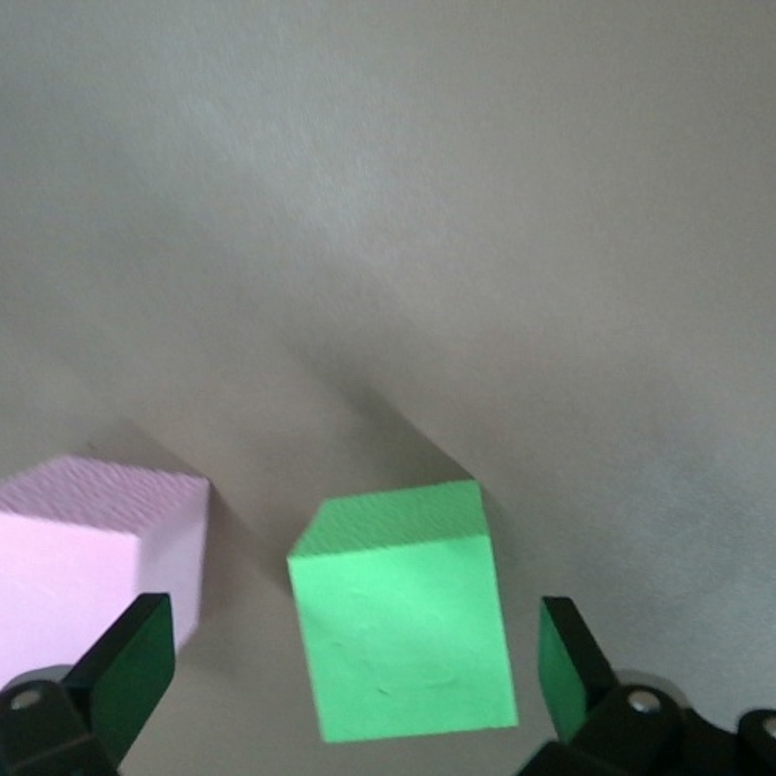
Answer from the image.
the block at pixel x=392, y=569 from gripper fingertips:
2 cm
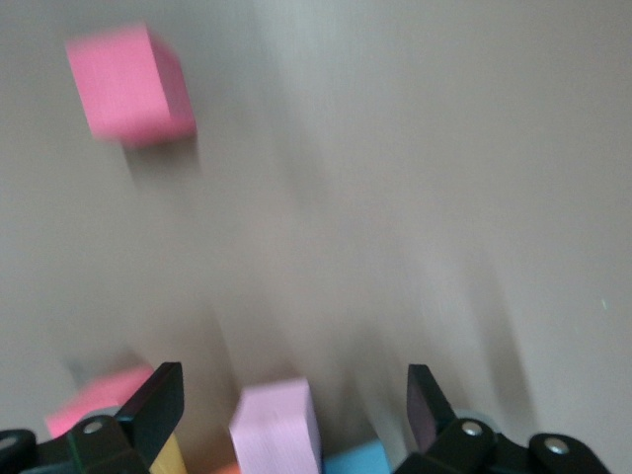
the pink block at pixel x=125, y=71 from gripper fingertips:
24 cm
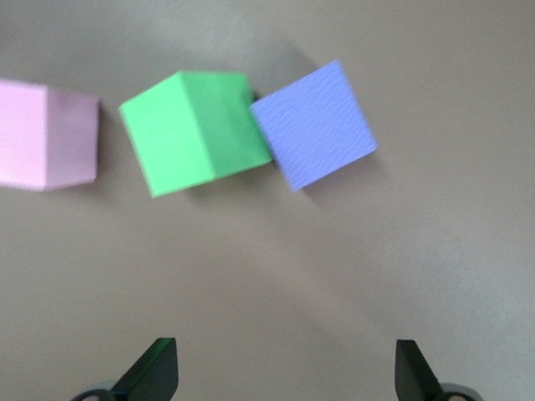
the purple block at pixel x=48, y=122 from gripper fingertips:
21 cm
